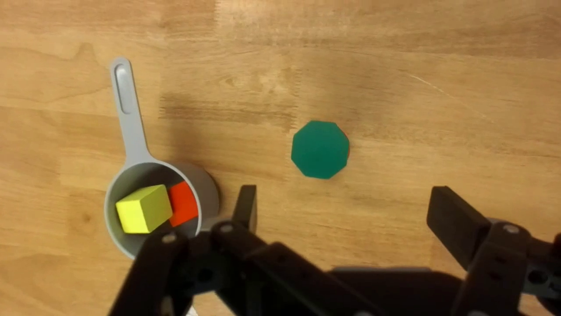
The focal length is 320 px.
Prompt: Let me know the depth of the red block at (184, 203). Report lengths in inches.
Response: 11.1 inches

Prompt: For this image, is the green octagonal block at (320, 150) less than 20 inches away from the camera?
Response: yes

Prompt: The point at (69, 200) is how far from the camera, in inches?
Response: 13.5 inches

Prompt: depth from camera for the yellow block at (144, 210)
Report lengths in inches.
Response: 10.2 inches

Prompt: How far off is the point at (163, 53) from whoever took this picture, in inches?
Response: 12.2 inches

